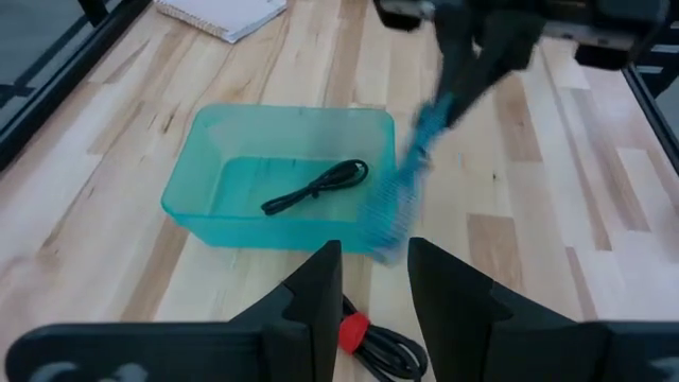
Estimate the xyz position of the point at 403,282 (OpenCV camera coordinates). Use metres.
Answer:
(0.053, 0.077, 0.298)

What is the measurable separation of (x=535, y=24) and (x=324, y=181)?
216 millimetres

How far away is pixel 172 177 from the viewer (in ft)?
0.913

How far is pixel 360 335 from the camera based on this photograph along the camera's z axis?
0.254m

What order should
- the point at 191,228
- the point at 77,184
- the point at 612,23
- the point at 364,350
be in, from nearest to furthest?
the point at 612,23 → the point at 364,350 → the point at 191,228 → the point at 77,184

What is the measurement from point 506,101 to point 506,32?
244 mm

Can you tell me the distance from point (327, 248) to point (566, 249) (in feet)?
1.008

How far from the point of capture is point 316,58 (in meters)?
0.479

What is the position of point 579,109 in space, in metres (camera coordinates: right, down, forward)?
(0.297, -0.106, 0.426)

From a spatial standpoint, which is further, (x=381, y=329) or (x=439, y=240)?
(x=439, y=240)

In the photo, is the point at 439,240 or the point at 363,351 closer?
the point at 363,351

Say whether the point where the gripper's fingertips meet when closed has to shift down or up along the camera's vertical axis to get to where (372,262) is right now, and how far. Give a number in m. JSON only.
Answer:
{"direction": "down", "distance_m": 0.042}

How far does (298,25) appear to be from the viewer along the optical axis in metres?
0.526

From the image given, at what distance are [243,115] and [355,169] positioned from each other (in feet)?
0.409

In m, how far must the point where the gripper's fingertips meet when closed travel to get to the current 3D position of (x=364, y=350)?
0.176

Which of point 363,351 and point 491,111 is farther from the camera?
point 491,111

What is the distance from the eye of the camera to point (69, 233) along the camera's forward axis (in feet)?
1.050

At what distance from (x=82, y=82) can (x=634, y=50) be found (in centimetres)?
57.6

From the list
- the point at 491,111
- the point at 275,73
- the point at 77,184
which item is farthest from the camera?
the point at 275,73

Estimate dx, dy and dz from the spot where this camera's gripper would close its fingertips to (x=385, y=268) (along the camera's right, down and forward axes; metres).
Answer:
(0.028, 0.047, 0.195)

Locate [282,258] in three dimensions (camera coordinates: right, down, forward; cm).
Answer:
(-5.4, 5.8, 30.9)

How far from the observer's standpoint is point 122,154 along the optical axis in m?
0.376

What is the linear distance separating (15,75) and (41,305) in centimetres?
211.0

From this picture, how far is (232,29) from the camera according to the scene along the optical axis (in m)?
0.497

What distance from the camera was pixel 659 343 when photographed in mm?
36

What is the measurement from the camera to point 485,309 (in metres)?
0.063

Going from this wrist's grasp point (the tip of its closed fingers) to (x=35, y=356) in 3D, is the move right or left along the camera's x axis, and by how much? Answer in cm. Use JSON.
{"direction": "left", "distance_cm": 4.3}
